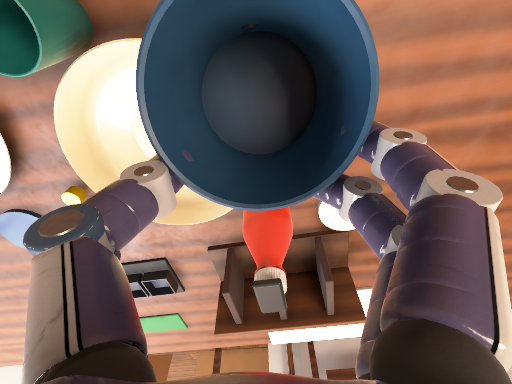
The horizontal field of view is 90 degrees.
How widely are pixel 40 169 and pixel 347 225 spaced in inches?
19.61

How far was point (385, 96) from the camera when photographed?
327 millimetres

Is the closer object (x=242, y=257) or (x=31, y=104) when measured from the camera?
(x=31, y=104)

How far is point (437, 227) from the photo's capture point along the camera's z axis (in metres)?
0.06

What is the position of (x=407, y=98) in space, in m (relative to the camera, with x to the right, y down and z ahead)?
(0.193, -0.119, 0.329)

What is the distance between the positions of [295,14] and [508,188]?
489 millimetres

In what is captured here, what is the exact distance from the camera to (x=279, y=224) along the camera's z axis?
30.9 centimetres

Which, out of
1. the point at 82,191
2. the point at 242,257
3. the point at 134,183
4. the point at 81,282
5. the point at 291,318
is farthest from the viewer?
the point at 242,257

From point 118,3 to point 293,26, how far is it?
23.9 centimetres

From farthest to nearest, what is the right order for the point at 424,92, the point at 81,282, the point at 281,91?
the point at 424,92 → the point at 281,91 → the point at 81,282

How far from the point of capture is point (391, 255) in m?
0.08

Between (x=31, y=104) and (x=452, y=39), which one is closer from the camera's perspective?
(x=452, y=39)

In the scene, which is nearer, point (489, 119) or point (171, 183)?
point (171, 183)

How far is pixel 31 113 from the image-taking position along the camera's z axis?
0.34 metres

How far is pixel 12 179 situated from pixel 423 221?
541 millimetres

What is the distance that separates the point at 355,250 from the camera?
19.60 inches

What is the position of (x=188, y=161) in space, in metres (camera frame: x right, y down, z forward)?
(-0.031, -0.014, 0.120)

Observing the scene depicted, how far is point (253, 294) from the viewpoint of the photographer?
19.54 inches

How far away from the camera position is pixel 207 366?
2.29m

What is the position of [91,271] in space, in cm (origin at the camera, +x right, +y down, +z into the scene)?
(-4.1, 2.0, 6.4)

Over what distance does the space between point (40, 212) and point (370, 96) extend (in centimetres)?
54.2

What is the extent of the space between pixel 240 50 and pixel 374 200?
131mm

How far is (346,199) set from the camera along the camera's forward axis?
0.11 meters
